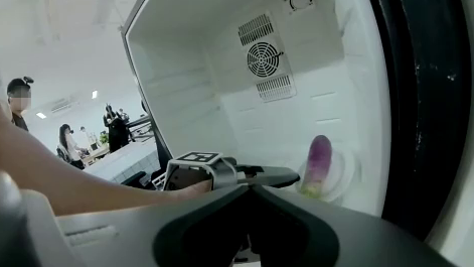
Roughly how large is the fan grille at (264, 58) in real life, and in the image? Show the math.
Physical span ≈ 8.3 cm
Endpoints: (264, 42), (264, 77)
Apparent span = 77 - 42 = 35 px
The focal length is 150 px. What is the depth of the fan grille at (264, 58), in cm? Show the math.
Depth = focal length × physical span / apparent span = 150 × 8.3 / 35 = 35.6 cm
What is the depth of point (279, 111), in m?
0.399
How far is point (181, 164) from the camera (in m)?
0.197
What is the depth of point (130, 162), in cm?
101.9
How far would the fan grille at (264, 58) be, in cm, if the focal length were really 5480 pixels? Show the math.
Depth = focal length × physical span / apparent span = 5480 × 8.3 / 35 = 1299.5 cm
